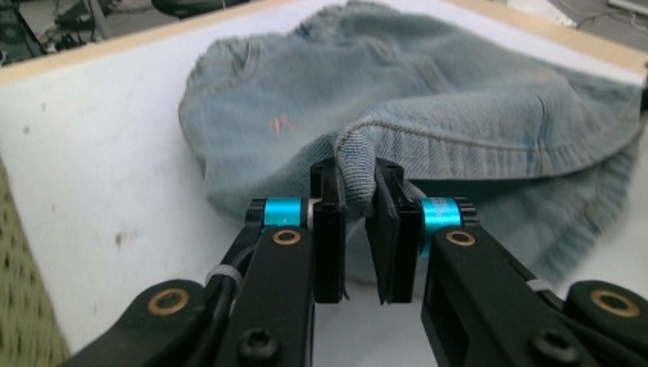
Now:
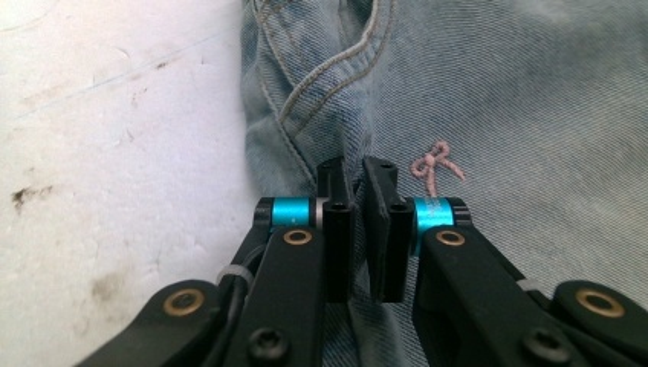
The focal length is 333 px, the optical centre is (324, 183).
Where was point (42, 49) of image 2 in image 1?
[121, 154]
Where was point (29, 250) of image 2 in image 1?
[127, 267]
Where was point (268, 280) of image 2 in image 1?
on the gripper
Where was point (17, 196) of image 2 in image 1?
[117, 239]
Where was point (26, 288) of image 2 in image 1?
[128, 286]
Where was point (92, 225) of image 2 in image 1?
[161, 252]
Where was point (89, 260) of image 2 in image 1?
[161, 271]
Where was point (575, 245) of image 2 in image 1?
hidden
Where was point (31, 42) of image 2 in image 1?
[114, 149]
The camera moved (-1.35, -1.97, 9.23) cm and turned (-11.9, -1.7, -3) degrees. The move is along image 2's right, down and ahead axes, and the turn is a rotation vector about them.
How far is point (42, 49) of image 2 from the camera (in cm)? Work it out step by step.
Same point in image 1: (121, 154)
Lens distortion: small
With the camera's turn undone = (121, 154) rotated by (11.9, 1.7, 3) degrees = (129, 72)
Parallax in x = 129 - 42 = 87 px
Pixels from centre = 129 - 324 = -195 px
Depth = (focal length · move right - pixels from centre · move ahead) / parallax = (333 · (-1.35) - (-195) · 9.23) / 87 = (-449.55 - (-1799.85)) / 87 = 1350.3 / 87 = 15.5 cm
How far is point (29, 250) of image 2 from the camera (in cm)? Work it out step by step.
Same point in image 1: (127, 267)
Lens distortion: small
With the camera's turn undone = (127, 267) rotated by (11.9, 1.7, 3) degrees = (143, 186)
Parallax in x = 143 - 29 = 114 px
Pixels from centre = 143 - 324 = -181 px
Depth = (focal length · move right - pixels from centre · move ahead) / parallax = (333 · (-1.35) - (-181) · 9.23) / 114 = (-449.55 - (-1670.63)) / 114 = 1221.08 / 114 = 10.7 cm
